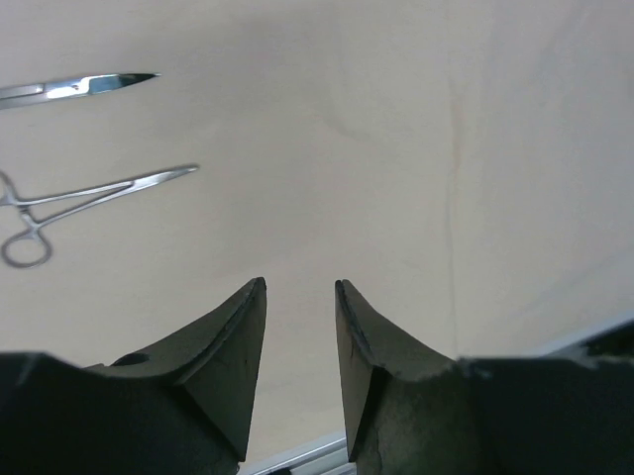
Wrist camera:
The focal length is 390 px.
Q: Range to the spot at pixel (266, 207) in centimetres? No need to be exact. Digits only.
A: 30
Q: Range to the spot at pixel (272, 353) in centimetres? No need to be exact. Digits only.
A: 35
Q: Range to the spot at pixel (594, 228) in centimetres? No need to be exact. Digits only.
A: 41
Q: Range to the spot at pixel (73, 43) in centimetres? No need to be exact. Digits only.
A: 22
Q: Range to the spot at pixel (91, 41) in centimetres? No need to be exact. Digits only.
A: 22
